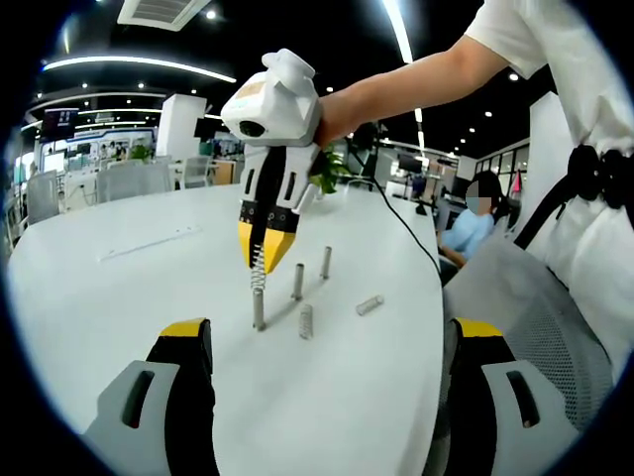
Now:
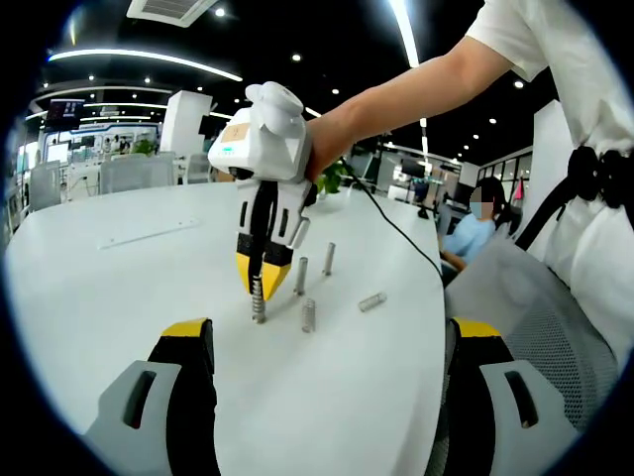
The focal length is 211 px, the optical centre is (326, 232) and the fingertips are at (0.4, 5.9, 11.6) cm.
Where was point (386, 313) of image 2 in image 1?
[384, 316]
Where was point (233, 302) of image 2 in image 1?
[233, 313]
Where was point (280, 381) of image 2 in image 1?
[281, 387]
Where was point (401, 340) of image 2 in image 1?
[399, 343]
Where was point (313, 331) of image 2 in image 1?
[311, 337]
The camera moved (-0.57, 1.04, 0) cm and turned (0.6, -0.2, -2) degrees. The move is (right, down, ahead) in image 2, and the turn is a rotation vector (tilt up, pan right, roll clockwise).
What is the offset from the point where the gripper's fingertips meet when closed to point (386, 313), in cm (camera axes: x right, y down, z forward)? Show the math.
Same point in image 1: (384, 316)
Lens distortion: small
Corrected for the turn = (384, 316) rotated by (-0.6, 0.2, 2) degrees = (382, 321)
Disparity in y = 321 - 313 = 8 px, too small to triangulate
Depth ~ 28.5 cm
Right of the camera ~ 8.9 cm
Down from the camera ~ 12.0 cm
From the fingertips = (right, down, depth) - fingertips = (8.9, 12.0, 28.5) - (0.4, 5.9, 11.6) = (8.5, 6.1, 16.9) cm
Between the fingers? no
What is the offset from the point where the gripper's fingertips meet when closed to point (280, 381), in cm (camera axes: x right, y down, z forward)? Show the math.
Same point in image 1: (281, 387)
Lens distortion: too large to triangulate
Depth ~ 15.5 cm
Right of the camera ~ -4.2 cm
Down from the camera ~ 13.7 cm
From the fingertips = (right, down, depth) - fingertips = (-4.2, 13.7, 15.5) - (0.4, 5.9, 11.6) = (-4.6, 7.8, 3.9) cm
Between the fingers? no
